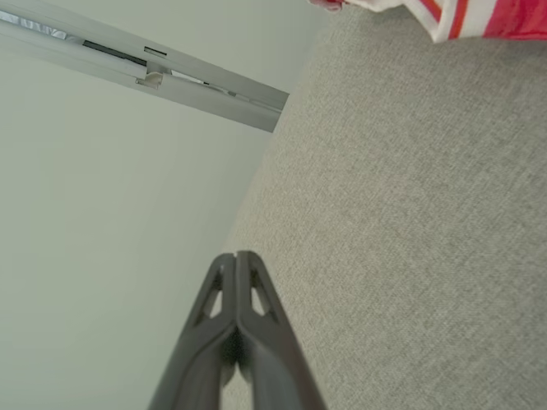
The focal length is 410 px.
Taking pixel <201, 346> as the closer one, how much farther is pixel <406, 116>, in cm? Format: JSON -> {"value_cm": 15.1}
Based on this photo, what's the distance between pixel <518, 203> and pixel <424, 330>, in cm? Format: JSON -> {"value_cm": 6.2}
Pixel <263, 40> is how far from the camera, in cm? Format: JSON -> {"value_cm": 66.2}
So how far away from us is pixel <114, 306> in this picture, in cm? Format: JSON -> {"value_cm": 85.6}
